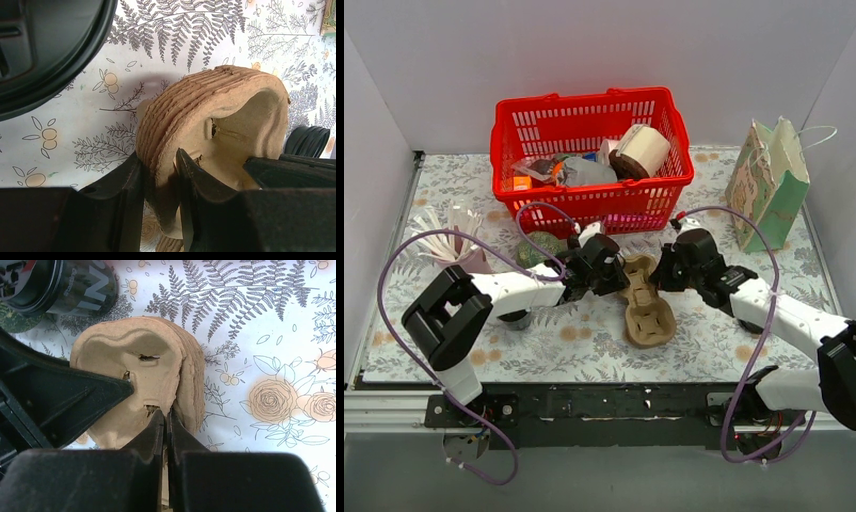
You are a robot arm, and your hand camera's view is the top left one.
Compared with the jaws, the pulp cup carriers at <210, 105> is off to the right.
